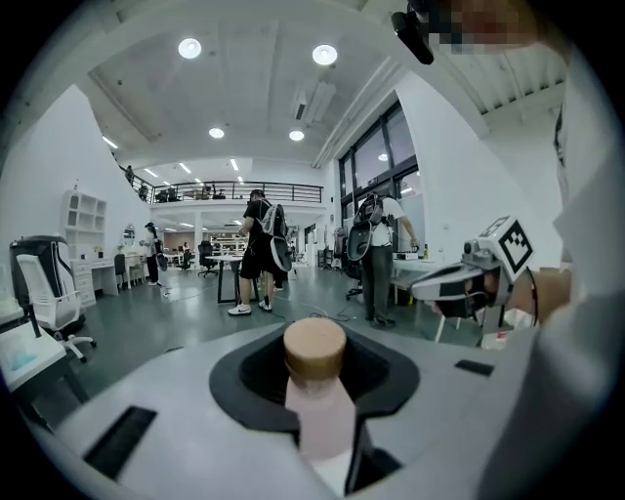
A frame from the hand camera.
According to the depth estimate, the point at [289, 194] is 6.43 m from the camera.
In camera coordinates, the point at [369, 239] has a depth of 1.54 m.
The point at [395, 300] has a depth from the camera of 2.26 m.
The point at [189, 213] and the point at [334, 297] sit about 6.57 m from each other.
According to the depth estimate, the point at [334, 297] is 2.69 m from the camera.
